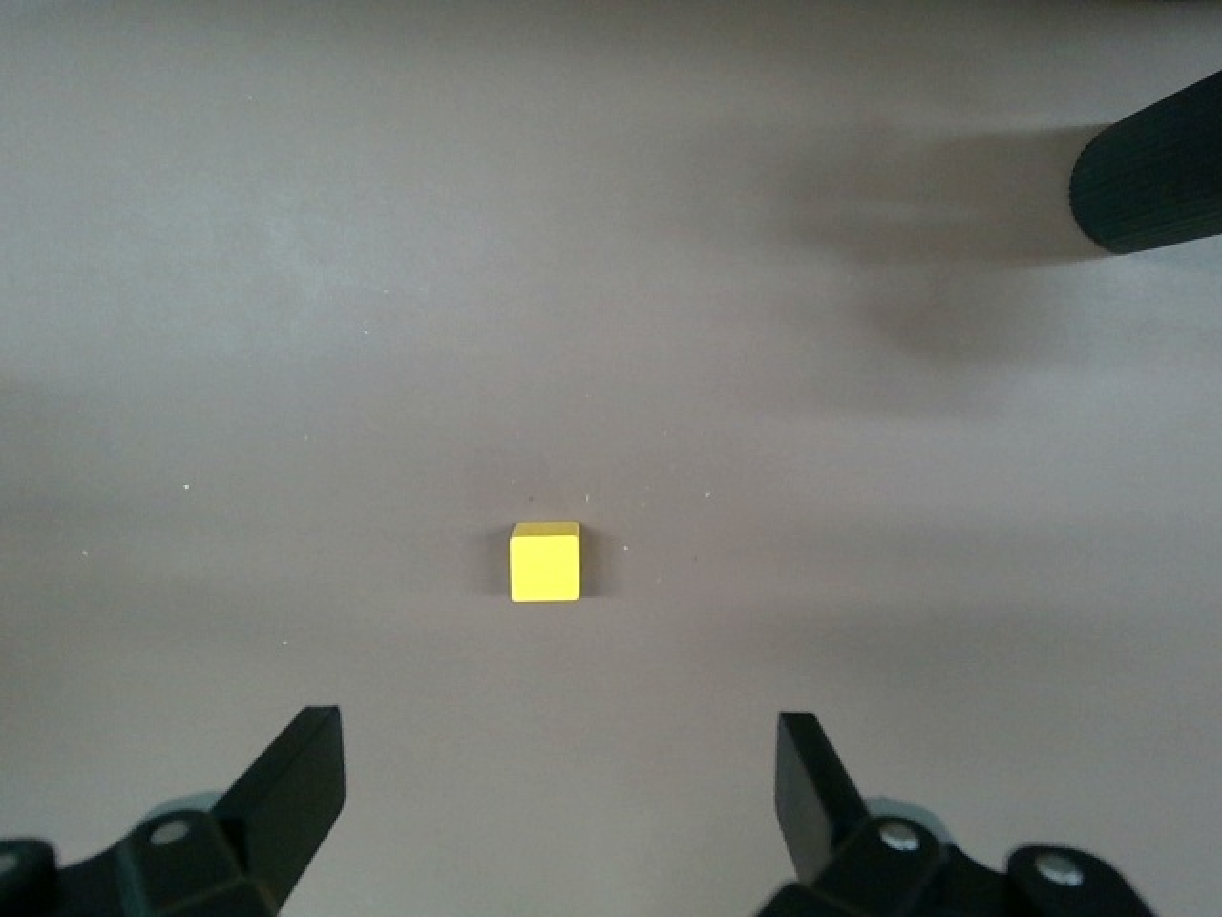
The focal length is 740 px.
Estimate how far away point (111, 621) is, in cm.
60.3
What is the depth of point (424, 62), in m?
0.543
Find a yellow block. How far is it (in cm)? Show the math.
Pixel: (545, 549)
Edges: (510, 561), (579, 561)
Size in the image = 579 − 510 = 69 px
True size ≈ 5.0 cm
Depth = focal length × true size ÷ size in the image = 740 × 5.0 ÷ 69 = 53.6 cm
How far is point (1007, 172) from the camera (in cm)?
54.9
